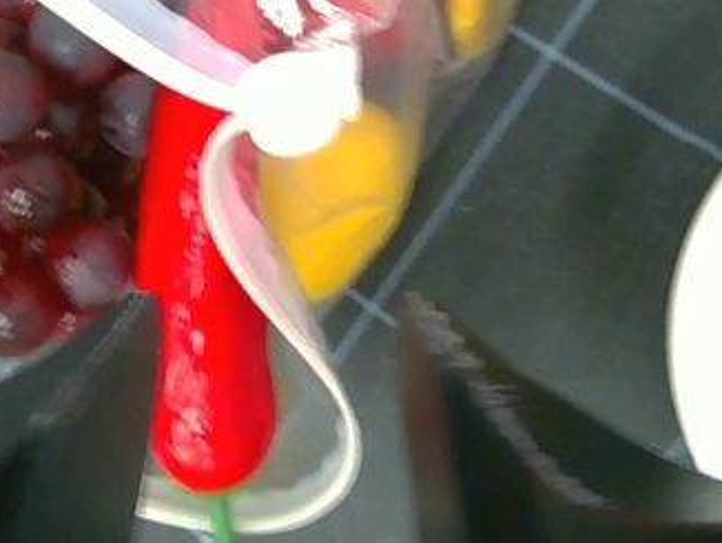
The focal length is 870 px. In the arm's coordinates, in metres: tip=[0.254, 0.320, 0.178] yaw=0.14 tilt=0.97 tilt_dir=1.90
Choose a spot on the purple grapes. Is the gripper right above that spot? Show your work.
Purple grapes: at (1, 191)
Where the gripper would land: (405, 295)
Offset right in the image ≈ -0.066 m
Offset up in the image ≈ 0.024 m
Image right, in the arm's axes = (cos(yaw), sin(yaw)) = (cos(0.14), sin(0.14)) = (0.990, 0.140)
Image up, in the arm's axes = (-sin(yaw), cos(yaw)) = (-0.140, 0.990)
Move = offset right × image right + offset up × image up = -0.066 × (0.990, 0.140) + 0.024 × (-0.140, 0.990) = (-0.069, 0.015) m
Target = tip + move = (0.254, 0.320) + (-0.069, 0.015) = (0.185, 0.335) m
Length of the move = √((-0.069)² + 0.015²) = 0.071 m
Lined up (within 0.02 m)? 0.071 ≥ 0.02, so no
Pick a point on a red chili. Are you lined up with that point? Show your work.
Red chili: at (207, 302)
Where the gripper would land: (405, 295)
Offset right in the image ≈ -0.024 m
Offset up in the image ≈ 0.001 m
Image right, in the arm's axes = (cos(yaw), sin(yaw)) = (cos(0.14), sin(0.14)) = (0.990, 0.140)
Image up, in the arm's axes = (-sin(yaw), cos(yaw)) = (-0.140, 0.990)
Move = offset right × image right + offset up × image up = -0.024 × (0.990, 0.140) + 0.001 × (-0.140, 0.990) = (-0.024, -0.002) m
Target = tip + move = (0.254, 0.320) + (-0.024, -0.002) = (0.230, 0.318) m
Length of the move = √((-0.024)² + (-0.002)²) = 0.024 m
Lined up (within 0.02 m)? 0.024 ≥ 0.02, so no
